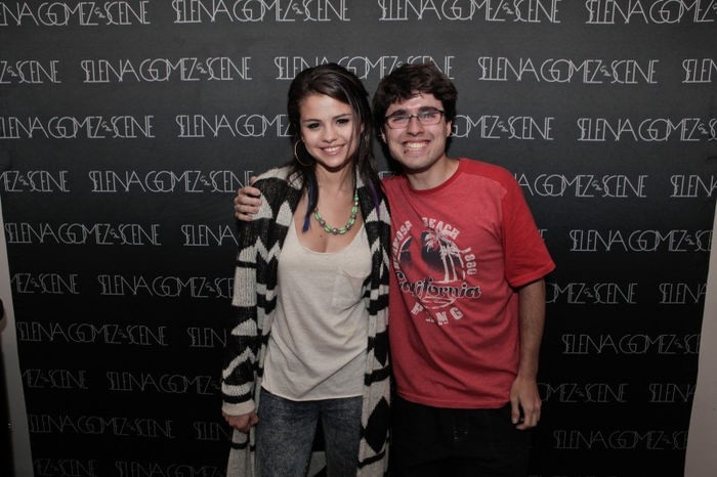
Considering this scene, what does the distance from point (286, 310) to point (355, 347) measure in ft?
0.77

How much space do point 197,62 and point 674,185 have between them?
73.4 inches

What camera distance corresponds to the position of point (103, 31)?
2.02 m

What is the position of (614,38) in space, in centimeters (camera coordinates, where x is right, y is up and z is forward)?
(93, 73, 192)

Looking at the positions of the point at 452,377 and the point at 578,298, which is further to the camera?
the point at 578,298

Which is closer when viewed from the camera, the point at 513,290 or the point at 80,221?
the point at 513,290

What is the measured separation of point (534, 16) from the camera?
1.92 meters

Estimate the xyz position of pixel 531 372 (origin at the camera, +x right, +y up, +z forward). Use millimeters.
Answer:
(530, -410, 1627)

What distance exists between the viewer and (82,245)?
7.15 ft

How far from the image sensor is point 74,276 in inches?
87.0

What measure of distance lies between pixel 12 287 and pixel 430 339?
5.88ft

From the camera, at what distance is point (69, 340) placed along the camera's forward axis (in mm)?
2256

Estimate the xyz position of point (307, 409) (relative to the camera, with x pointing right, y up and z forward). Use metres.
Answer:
(-0.16, -0.53, 1.62)

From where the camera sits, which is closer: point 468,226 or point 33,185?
point 468,226

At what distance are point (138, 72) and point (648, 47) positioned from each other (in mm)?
1903

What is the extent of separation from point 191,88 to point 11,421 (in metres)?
1.67

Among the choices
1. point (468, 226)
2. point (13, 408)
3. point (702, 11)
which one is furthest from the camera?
point (13, 408)

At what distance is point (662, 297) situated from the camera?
2082 millimetres

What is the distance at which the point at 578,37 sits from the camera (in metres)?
1.93

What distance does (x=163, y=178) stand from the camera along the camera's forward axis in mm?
2107

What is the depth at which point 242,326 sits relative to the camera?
5.16ft

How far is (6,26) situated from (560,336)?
8.14 ft

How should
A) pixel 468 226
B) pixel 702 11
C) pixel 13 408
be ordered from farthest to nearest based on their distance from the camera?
pixel 13 408
pixel 702 11
pixel 468 226
